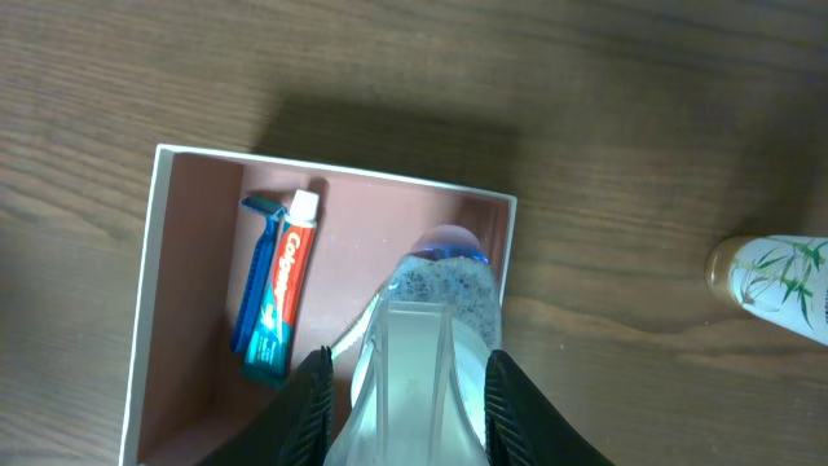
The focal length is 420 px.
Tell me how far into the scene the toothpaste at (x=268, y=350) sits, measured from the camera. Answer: I'd say 30.1 cm.
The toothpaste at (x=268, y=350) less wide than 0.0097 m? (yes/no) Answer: no
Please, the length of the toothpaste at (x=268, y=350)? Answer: Around 14.3 cm, longest side.
